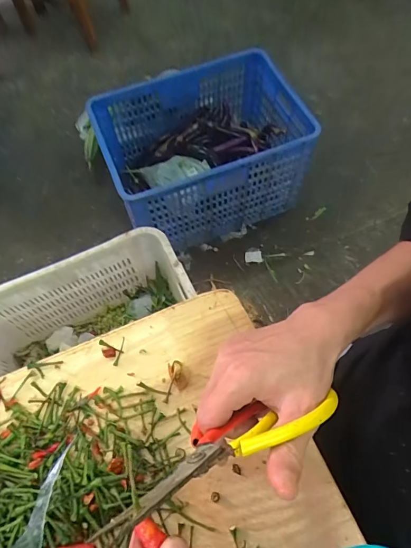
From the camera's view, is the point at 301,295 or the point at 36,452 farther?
the point at 301,295

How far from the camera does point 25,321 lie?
1.09 meters

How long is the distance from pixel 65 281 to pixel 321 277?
2.632 ft

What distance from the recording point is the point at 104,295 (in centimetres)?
115.4

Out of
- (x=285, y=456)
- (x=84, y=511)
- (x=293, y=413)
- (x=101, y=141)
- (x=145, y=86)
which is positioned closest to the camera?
(x=285, y=456)

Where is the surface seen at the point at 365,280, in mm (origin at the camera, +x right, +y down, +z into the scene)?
(153, 6, 356)

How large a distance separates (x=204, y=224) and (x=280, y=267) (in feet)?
0.98

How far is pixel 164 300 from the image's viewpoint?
110.9cm

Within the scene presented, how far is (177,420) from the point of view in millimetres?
367

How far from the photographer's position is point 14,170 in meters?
1.57

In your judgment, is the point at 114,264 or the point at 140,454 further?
the point at 114,264

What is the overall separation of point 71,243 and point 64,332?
16.32 inches

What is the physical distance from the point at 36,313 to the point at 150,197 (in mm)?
474

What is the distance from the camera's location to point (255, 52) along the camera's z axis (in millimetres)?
1303

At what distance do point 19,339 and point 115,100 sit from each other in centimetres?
80.0

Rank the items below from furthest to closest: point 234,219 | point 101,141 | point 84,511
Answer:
point 234,219
point 101,141
point 84,511

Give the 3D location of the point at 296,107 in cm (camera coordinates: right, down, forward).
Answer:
(28.9, -52.9, 118.3)

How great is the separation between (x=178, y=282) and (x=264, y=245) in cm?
44.1

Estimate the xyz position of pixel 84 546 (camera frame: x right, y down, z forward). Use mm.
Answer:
(-104, 236, 322)

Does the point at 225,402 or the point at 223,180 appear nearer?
the point at 225,402

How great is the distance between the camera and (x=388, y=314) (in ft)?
1.14

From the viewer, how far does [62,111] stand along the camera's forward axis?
1.59m

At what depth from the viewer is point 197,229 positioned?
1.25m
